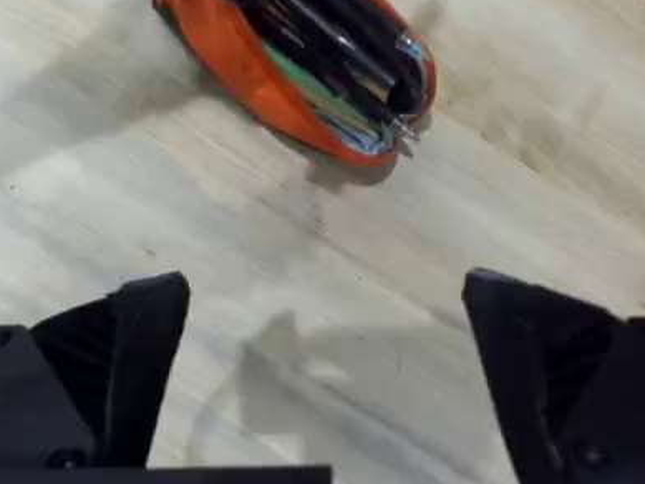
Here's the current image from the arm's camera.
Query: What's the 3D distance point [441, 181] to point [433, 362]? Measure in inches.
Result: Around 5.4 in.
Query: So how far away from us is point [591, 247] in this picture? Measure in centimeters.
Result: Around 46.3 cm.
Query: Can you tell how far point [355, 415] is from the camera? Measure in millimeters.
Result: Around 443 mm.
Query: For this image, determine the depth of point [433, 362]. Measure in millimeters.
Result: Around 449 mm.
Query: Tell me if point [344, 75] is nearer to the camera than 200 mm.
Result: No.
